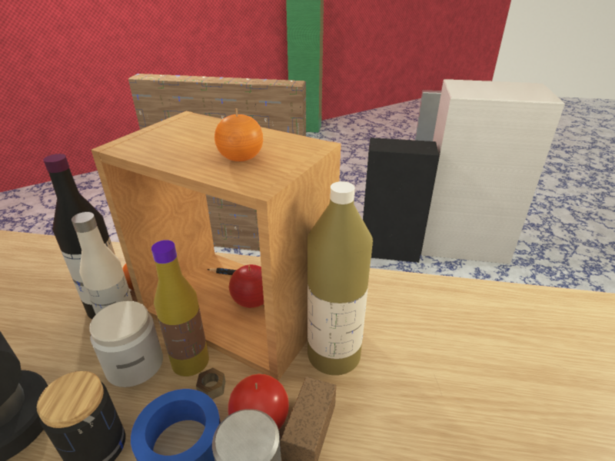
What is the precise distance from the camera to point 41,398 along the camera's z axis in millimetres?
497

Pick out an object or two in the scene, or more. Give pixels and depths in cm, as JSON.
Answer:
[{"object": "nut", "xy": [211, 377], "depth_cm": 65.0}, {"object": "jar", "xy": [126, 343], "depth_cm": 59.9}, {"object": "bottle", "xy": [337, 283], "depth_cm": 55.8}]

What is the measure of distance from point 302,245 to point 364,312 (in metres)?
0.136

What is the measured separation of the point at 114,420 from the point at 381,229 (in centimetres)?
167.6

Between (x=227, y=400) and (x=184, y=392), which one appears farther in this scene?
(x=227, y=400)

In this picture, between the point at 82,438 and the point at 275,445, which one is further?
the point at 82,438

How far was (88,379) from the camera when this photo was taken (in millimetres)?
519

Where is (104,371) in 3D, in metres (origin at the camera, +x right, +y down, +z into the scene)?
(-0.304, 0.212, 0.633)

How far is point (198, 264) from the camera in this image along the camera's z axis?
33.96 inches

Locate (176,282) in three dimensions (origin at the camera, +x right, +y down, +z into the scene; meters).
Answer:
(-0.180, 0.071, 0.578)

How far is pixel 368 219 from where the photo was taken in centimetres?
206.0

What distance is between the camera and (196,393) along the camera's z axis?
58.4 cm

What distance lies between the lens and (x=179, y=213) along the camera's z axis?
77.0 cm

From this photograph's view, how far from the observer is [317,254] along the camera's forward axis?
0.546m

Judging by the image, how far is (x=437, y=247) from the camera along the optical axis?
2.159m

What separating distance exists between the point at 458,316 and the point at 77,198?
0.676 m

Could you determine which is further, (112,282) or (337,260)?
(112,282)

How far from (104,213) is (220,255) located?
6.399ft
